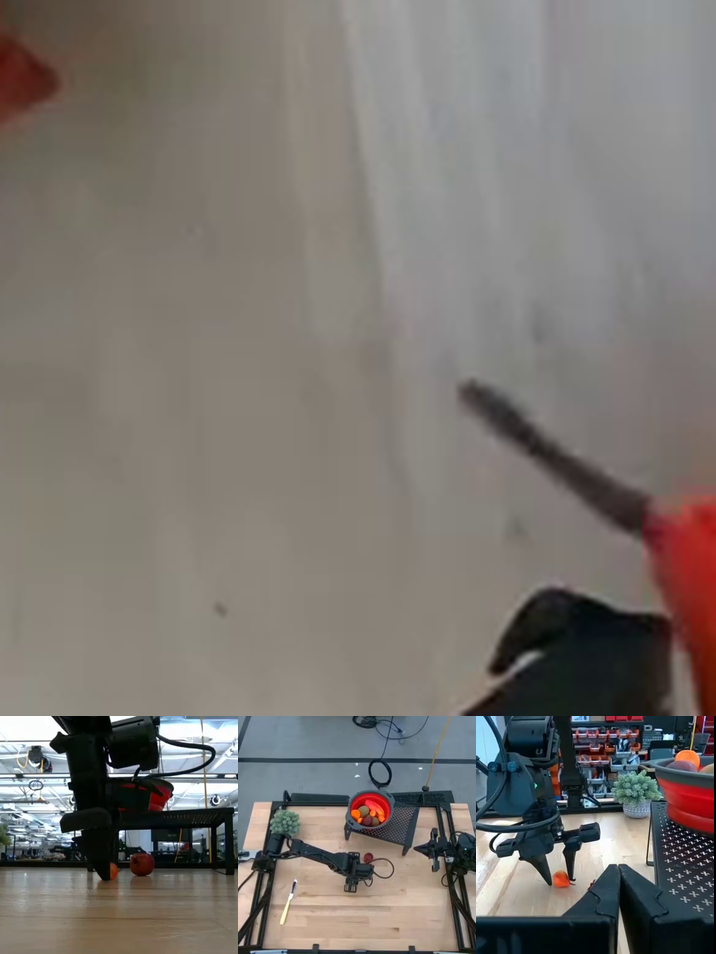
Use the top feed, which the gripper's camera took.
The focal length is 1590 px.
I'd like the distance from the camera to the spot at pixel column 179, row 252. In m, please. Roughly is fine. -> Around 0.13 metres
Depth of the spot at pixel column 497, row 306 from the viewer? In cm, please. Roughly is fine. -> Around 12 centimetres
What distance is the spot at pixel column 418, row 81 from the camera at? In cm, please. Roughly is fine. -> Around 12 centimetres
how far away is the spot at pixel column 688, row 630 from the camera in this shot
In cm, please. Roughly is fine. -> Around 10 centimetres
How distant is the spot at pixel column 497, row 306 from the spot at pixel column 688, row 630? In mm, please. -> Around 30 millimetres
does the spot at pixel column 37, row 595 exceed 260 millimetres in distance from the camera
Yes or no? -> No
